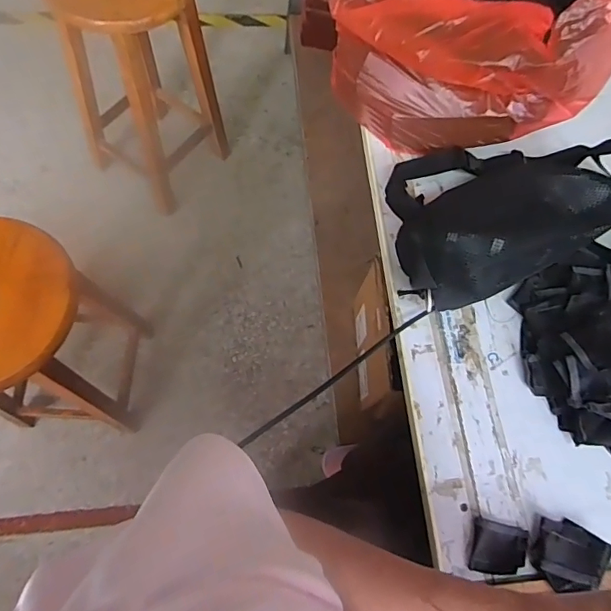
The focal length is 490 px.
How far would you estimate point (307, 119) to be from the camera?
1.39 metres

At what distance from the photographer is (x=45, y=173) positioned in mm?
1507

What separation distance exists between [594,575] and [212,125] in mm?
1302

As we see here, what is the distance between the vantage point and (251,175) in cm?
154.1

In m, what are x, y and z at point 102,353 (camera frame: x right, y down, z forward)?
(-0.532, 0.125, 1.277)

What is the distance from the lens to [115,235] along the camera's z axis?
1495 millimetres

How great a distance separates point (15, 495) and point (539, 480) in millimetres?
1177

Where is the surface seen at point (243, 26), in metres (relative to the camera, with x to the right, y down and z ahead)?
(-0.217, -0.981, 1.715)

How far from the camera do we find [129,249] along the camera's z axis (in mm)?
1470

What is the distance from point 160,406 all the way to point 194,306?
0.928ft

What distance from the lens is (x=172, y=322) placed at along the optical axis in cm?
133.4

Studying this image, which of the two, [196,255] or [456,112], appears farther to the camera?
[196,255]

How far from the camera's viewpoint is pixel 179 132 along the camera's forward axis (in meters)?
1.55

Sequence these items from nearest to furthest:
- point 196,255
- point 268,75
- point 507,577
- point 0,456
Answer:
1. point 507,577
2. point 0,456
3. point 196,255
4. point 268,75

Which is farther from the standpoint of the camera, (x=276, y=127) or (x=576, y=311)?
(x=276, y=127)

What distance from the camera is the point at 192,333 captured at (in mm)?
1322

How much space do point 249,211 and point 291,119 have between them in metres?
0.36

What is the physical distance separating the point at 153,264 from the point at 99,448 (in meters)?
0.53

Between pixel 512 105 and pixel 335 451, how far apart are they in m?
0.78

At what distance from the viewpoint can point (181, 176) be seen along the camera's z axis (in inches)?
59.40

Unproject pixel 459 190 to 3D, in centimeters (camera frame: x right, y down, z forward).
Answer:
(23.4, -17.5, 74.0)

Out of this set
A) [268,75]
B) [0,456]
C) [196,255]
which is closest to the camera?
[0,456]

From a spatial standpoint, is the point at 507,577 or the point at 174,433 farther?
the point at 174,433
